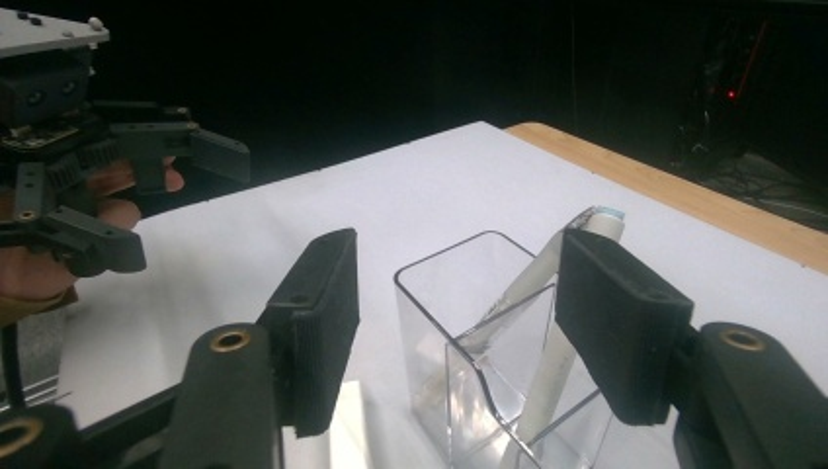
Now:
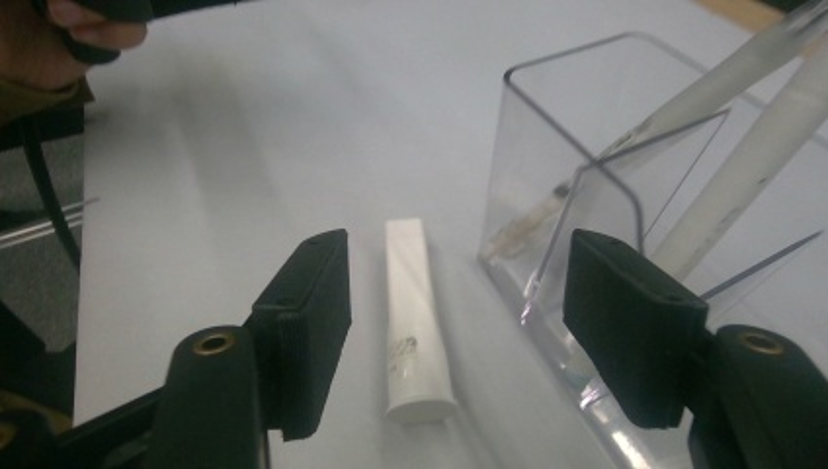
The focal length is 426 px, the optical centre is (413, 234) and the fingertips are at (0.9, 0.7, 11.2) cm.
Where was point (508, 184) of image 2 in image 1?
[429, 342]
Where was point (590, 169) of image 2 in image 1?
[450, 345]
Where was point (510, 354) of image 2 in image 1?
out of view
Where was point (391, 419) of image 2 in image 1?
out of view
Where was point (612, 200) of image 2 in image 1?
[468, 367]
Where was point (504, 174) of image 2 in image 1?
[426, 335]
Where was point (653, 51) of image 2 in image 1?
[504, 243]
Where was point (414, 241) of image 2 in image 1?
[353, 401]
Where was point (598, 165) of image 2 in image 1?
[454, 342]
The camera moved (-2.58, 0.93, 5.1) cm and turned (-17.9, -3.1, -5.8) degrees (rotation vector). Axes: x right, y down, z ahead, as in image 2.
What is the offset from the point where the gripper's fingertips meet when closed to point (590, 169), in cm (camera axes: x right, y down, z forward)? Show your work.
Same point in image 1: (450, 345)
Lens distortion: small
With the camera's turn undone = (450, 345) rotated by (17.9, 3.1, 5.8) degrees = (467, 214)
Shift in x = 467 - 590 = -123 px
Pixels from centre = 467 - 413 = 54 px
Depth = (focal length · move right - pixels from centre · move ahead) / shift = (426 · (-2.58) - 54 · 5.1) / (-123) = (-1099.08 - 275.4) / (-123) = -1374.48 / (-123) = 11.2 cm
Right of the camera = (x - centre x) · depth / focal length = (590 - 413) · 11.2 / 426 = 4.7 cm
Down from the camera = (y - centre y) · depth / focal length = (169 - 234) · 11.2 / 426 = -1.7 cm
From the fingertips = (right, down, depth) - fingertips = (4.7, -1.7, 11.2) - (0.9, 0.7, 11.2) = (3.8, -2.4, 0.0) cm
Is that point where the fingertips would close? no
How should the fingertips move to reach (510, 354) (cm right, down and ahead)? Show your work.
Same point in image 1: out of view, so can't triangulate
Depth ≈ 18.4 cm
Right of the camera = (x - centre x) · depth / focal length = (510 - 413) · 18.4 / 426 = 4.2 cm
Down from the camera = (y - centre y) · depth / focal length = (354 - 234) · 18.4 / 426 = 5.2 cm
From the fingertips = (right, down, depth) - fingertips = (4.2, 5.2, 18.4) - (0.9, 0.7, 11.2) = (3.3, 4.5, 7.2) cm
Is that point where the fingertips would close? no
